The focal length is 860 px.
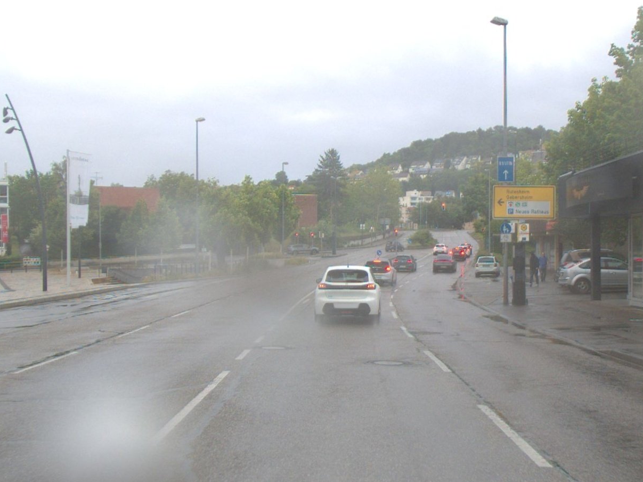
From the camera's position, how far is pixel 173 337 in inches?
716

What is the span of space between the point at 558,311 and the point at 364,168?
9.80 metres

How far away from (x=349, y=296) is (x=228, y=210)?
3979 cm

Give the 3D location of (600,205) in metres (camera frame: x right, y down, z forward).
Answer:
(10.19, -1.22, 31.06)

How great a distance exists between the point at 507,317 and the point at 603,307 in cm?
419

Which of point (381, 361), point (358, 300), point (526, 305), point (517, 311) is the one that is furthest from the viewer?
point (526, 305)

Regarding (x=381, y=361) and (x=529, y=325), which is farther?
(x=529, y=325)

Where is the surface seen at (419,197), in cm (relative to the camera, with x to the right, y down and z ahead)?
(369, -155, 3233)

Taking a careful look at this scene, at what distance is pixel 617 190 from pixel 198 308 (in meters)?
15.4

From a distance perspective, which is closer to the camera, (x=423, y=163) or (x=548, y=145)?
(x=423, y=163)

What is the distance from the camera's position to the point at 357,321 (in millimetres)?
22802

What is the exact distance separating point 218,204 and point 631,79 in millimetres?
31643

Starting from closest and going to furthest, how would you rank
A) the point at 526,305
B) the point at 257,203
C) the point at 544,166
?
1. the point at 526,305
2. the point at 544,166
3. the point at 257,203

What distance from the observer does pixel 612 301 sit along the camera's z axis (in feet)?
97.9

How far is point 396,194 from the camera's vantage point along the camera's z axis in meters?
32.4

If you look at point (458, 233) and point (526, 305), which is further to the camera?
point (458, 233)

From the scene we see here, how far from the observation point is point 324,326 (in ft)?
67.8

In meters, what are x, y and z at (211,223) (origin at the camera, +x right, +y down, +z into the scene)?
(-7.58, -1.10, 59.91)

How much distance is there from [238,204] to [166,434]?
57877 millimetres

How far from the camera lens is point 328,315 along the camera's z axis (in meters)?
21.9

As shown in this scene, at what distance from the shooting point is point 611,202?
30.9 metres

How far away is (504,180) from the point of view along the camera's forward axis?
31850mm

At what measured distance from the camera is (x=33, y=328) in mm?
21635
